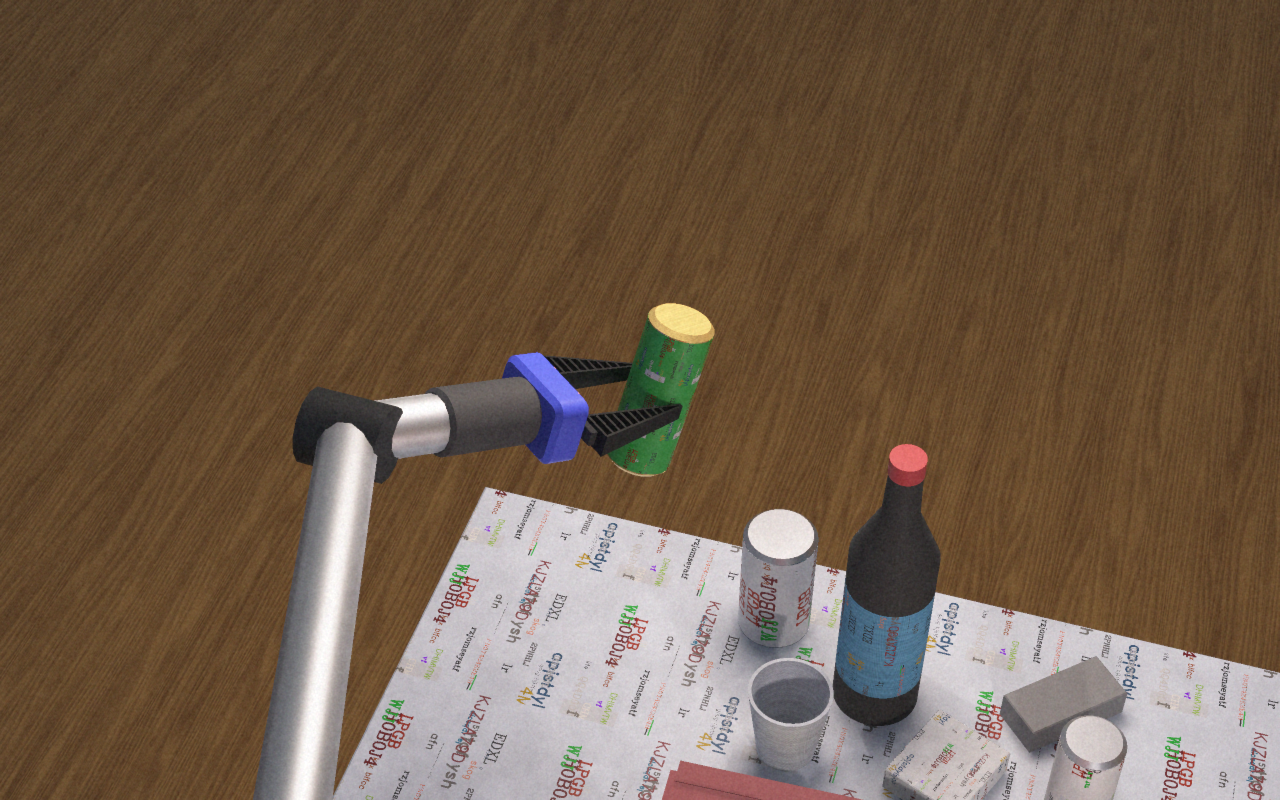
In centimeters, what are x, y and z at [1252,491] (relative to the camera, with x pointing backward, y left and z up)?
(-329.6, -98.1, -14.7)

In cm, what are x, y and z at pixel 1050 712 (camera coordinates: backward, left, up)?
(-178.3, -35.6, -27.1)

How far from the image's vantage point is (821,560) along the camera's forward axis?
3.185m

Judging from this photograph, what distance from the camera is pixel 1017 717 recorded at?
178.6 centimetres

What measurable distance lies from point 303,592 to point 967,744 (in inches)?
28.55

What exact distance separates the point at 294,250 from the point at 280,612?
84.2cm

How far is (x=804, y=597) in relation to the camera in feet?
5.996

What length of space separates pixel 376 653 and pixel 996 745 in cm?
146.6

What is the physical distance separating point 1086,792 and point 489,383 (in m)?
0.585

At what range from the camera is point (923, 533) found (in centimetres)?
166.9

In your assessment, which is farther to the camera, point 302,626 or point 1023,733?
point 1023,733

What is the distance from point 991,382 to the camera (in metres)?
3.470

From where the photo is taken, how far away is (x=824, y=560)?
3.185 m

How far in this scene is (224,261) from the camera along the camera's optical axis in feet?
12.062

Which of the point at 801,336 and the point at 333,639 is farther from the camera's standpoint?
the point at 801,336

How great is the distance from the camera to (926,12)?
4.252m

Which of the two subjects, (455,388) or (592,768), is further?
(592,768)
